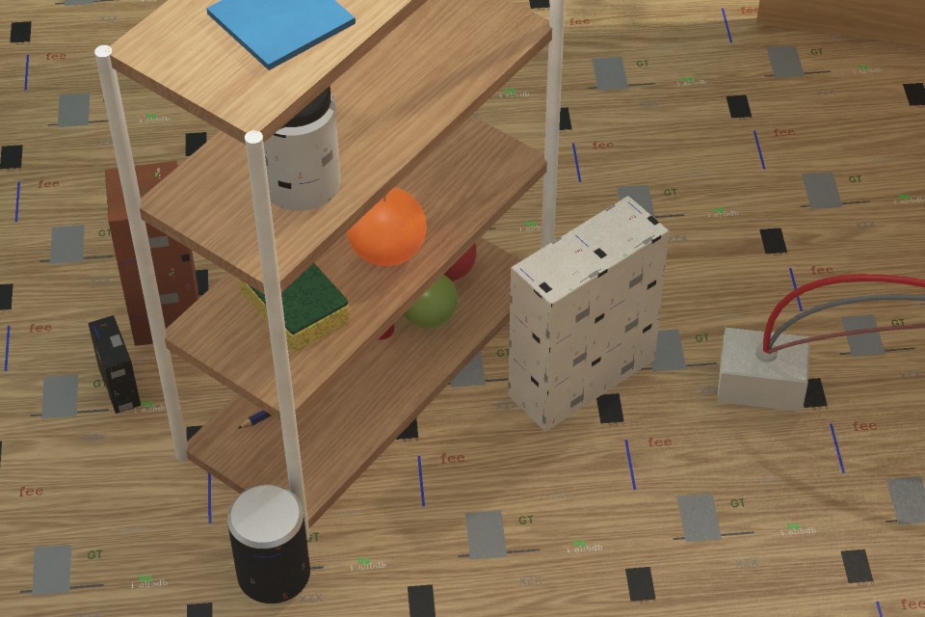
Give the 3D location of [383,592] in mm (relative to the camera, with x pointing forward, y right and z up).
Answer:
(1985, -80, -285)

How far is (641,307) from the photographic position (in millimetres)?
2073

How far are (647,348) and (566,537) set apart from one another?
0.795 feet

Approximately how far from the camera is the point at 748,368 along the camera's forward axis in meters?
2.095

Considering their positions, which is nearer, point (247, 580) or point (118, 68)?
point (118, 68)

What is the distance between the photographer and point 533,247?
2279 millimetres

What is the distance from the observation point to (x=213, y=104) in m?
1.607

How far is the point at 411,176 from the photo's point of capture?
6.796 feet

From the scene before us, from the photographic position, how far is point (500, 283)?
7.295 ft

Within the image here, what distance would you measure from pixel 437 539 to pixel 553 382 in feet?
0.660

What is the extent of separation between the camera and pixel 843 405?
6.993 ft

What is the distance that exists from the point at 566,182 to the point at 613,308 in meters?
0.344

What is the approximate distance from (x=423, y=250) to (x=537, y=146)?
42.1 cm

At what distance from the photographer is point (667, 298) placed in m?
2.229

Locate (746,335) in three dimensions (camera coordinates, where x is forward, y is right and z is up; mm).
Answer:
(2124, 304, -29)

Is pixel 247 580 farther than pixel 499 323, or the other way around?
pixel 499 323

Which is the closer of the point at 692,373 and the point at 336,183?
the point at 336,183
